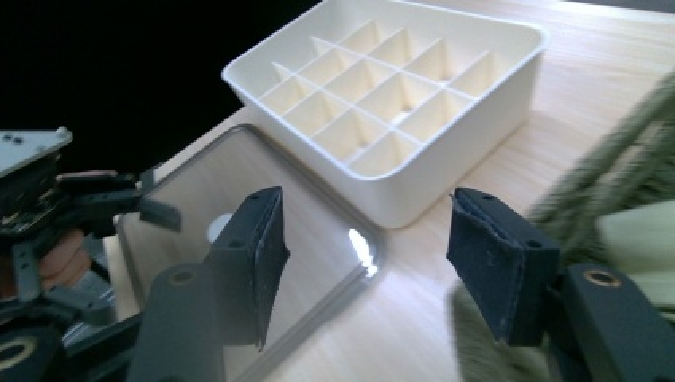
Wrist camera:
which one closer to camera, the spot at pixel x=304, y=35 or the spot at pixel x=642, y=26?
The spot at pixel x=642, y=26 is nearer the lens.
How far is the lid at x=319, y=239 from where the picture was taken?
Estimated at 306 mm.
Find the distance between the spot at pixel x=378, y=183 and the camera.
That's 232 mm.
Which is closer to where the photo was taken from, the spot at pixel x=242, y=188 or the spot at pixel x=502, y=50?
The spot at pixel x=502, y=50, I think.
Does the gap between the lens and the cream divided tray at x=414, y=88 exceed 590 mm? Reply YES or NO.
NO
